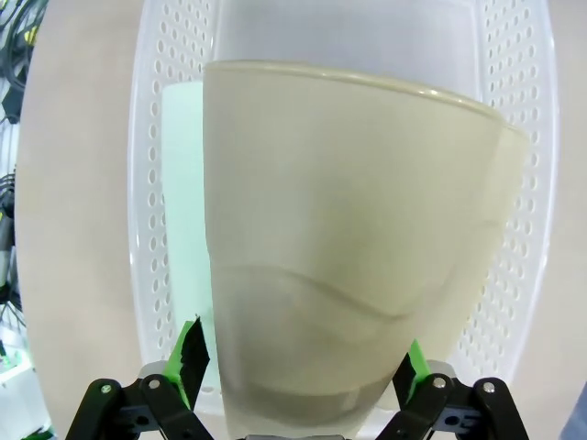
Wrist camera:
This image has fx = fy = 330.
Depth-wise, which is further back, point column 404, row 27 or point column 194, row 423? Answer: Point column 404, row 27.
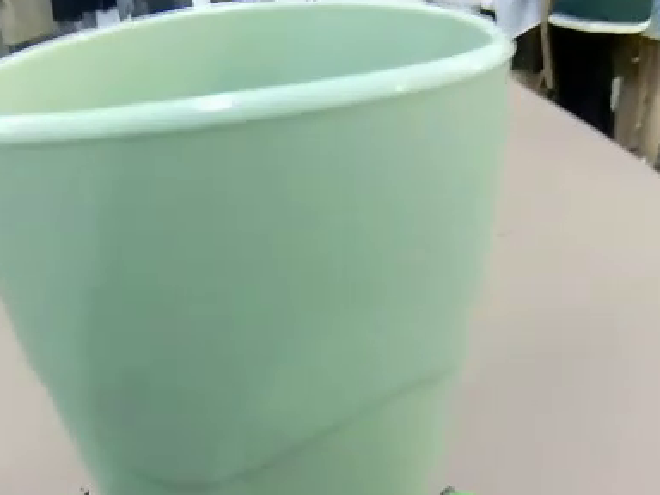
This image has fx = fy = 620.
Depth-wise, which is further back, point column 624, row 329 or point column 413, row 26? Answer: Point column 624, row 329.
